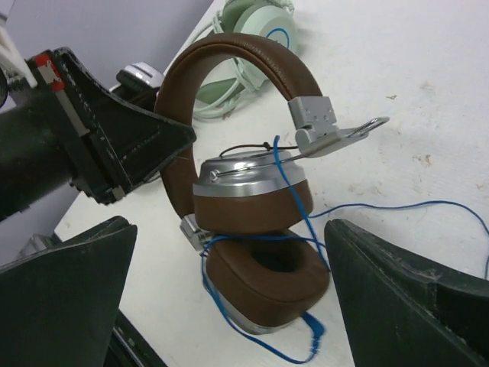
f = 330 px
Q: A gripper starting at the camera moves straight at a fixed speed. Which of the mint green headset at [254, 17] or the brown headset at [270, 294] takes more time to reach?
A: the mint green headset
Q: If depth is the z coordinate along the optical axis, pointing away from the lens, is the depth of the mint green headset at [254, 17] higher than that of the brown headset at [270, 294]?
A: yes
